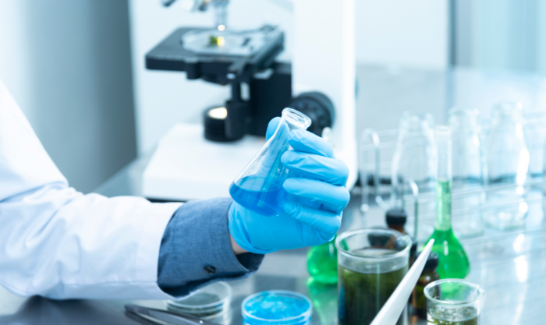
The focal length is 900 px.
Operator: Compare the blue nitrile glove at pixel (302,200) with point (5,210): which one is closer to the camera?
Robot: The blue nitrile glove at pixel (302,200)
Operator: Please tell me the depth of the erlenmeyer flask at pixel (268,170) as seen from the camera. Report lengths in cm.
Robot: 73.5 centimeters
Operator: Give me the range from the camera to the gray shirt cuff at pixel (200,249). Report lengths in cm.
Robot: 85.9 centimeters
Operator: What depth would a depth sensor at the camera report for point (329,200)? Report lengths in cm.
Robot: 75.0 centimeters
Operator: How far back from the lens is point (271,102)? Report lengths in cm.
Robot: 114.6 centimeters
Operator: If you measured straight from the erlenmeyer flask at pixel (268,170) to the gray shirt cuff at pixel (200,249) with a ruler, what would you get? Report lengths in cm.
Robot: 15.9 centimeters
